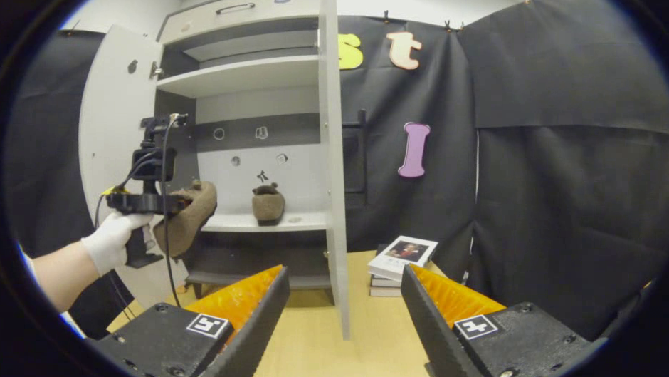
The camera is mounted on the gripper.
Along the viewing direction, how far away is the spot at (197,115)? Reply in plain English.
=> The spot at (197,115) sits about 70.4cm away.
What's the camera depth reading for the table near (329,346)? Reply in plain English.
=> Looks like 44.5cm.
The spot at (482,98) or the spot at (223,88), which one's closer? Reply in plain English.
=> The spot at (223,88) is nearer the lens.
